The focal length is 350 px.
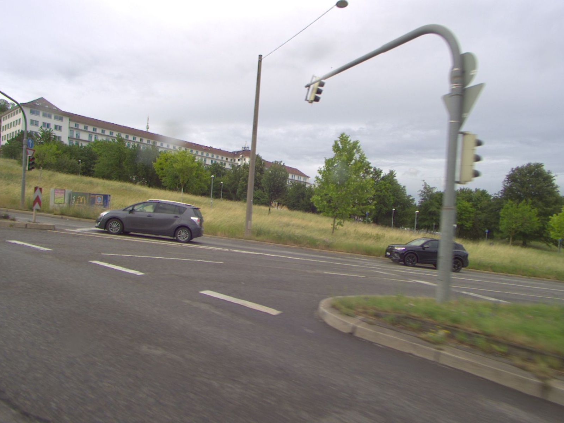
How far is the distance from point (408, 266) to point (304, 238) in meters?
6.24

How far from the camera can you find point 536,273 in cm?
2338

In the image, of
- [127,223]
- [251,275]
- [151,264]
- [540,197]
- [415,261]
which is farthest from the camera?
[540,197]

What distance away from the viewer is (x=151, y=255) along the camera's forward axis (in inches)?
374

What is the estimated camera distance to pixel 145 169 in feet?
222

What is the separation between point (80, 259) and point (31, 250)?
1378mm

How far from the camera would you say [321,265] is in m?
12.3

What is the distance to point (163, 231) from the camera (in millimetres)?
14342

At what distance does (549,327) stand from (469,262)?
16.3 m

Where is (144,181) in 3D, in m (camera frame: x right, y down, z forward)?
(-28.78, -6.11, 72.19)

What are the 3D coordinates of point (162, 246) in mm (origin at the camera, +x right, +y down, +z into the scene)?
(-4204, 1178, 12135)

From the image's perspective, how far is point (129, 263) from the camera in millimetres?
7738

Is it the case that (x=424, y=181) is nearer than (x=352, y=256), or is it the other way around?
(x=352, y=256)

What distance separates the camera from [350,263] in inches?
608

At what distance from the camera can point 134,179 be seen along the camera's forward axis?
72.7m

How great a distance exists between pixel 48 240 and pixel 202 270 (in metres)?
5.02

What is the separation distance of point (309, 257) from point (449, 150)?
10.3 metres

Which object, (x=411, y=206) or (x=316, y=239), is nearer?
(x=316, y=239)

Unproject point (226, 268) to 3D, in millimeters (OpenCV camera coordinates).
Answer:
(-1403, 1393, 8758)

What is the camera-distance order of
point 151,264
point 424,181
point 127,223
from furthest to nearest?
point 424,181
point 127,223
point 151,264

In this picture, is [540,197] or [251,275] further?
[540,197]

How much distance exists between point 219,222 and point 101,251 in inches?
566

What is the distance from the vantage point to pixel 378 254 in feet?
71.1
